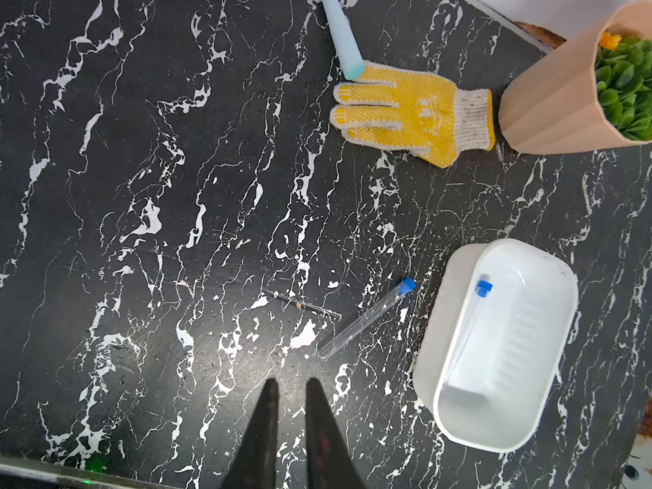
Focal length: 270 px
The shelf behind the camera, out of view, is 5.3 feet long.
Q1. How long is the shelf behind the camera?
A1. 5.3 feet

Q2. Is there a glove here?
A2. Yes, a yellow and white one.

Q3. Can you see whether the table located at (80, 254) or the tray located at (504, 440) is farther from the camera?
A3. The tray

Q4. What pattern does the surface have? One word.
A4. Marble

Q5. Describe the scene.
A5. A dark, marble-patterned surface with white veins is seen from above, with black gripper fingers at the bottom edge. On it are a yellow and white work glove, a clear tube with a blue cap, a thin dark stick-like item and a white container with another blue-capped tube inside. A peach-colored pot with green leaves stands at the upper right, and a light blue rod-like object touches the glove.

